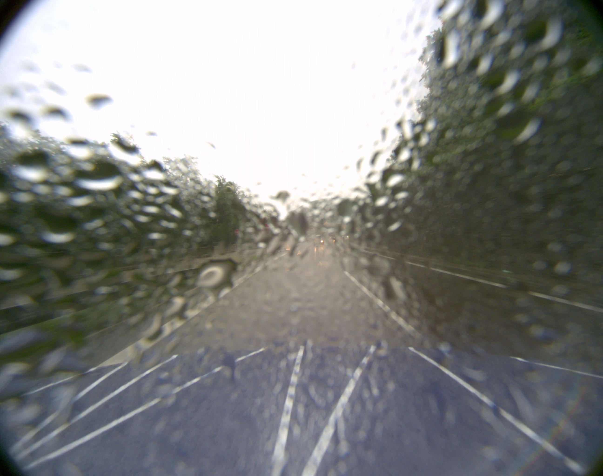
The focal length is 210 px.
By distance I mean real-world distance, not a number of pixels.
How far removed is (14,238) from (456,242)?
78.4 feet

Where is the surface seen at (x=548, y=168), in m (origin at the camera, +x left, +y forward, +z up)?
(-8.17, 7.05, 2.39)

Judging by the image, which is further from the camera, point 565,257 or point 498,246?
point 498,246

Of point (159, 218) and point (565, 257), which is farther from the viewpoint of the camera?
point (159, 218)

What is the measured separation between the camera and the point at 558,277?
236 inches

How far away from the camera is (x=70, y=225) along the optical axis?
15162 millimetres

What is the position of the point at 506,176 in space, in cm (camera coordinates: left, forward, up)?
(-828, 861, 257)

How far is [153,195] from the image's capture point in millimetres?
22166

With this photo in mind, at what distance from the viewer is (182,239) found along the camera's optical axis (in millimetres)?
25695

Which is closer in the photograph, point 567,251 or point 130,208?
point 567,251

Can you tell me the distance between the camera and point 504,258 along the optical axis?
7.73 m

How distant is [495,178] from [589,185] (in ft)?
11.5

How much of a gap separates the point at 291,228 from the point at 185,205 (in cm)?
3300

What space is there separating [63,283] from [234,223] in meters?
28.9

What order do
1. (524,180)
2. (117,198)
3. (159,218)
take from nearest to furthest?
1. (524,180)
2. (117,198)
3. (159,218)

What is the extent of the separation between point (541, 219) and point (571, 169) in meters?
1.58

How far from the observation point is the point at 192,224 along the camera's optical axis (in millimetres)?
31184

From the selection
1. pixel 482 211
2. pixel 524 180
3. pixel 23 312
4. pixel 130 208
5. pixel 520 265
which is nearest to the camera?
pixel 23 312

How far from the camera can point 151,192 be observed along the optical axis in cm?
2251

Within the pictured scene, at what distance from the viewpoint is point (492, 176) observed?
9.25 meters

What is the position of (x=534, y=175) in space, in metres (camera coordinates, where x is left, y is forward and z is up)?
(-8.10, 7.39, 2.27)

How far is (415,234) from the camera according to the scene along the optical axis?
583 inches

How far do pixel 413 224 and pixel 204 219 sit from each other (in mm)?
27820
